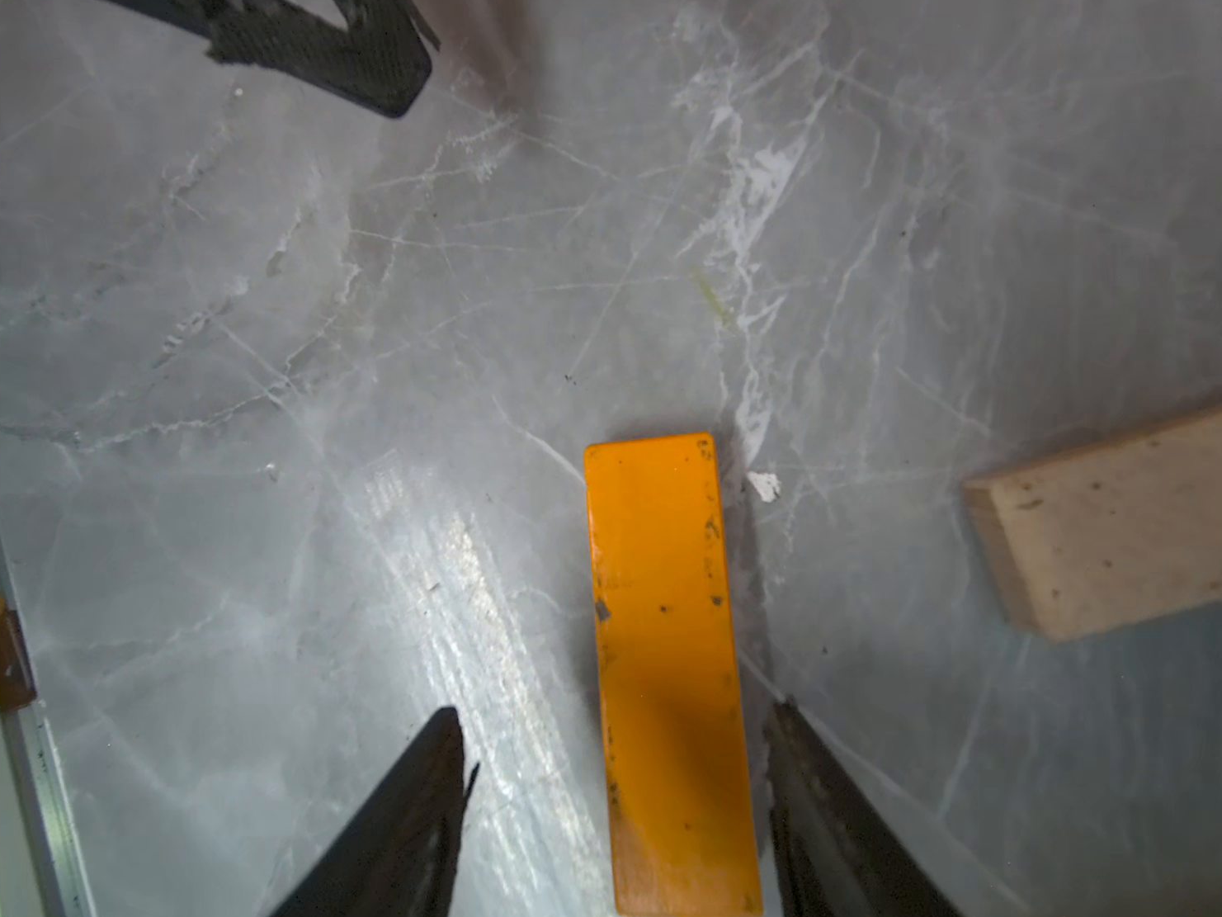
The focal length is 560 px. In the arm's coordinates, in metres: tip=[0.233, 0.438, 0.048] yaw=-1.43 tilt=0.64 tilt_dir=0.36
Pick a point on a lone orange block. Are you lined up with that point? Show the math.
Lone orange block: at (661, 624)
Where the gripper would land if it went straight down: (634, 705)
Offset right in the picture ≈ 0.005 m
Offset up in the picture ≈ 0.014 m
Picture right, in the arm's axes = (cos(yaw), sin(yaw)) = (cos(-1.43), sin(-1.43)) = (0.140, -0.990)
Picture up, in the arm's axes = (-sin(yaw), cos(yaw)) = (0.990, 0.140)
Move = offset right × picture right + offset up × picture up = 0.005 × (0.140, -0.990) + 0.014 × (0.990, 0.140) = (0.015, -0.003) m
New position = tip + move = (0.233, 0.438) + (0.015, -0.003) = (0.248, 0.435) m
Length of the move = √(0.015² + (-0.003)²) = 0.015 m
Lined up (within 0.02 m)? 0.015 < 0.02, so yes
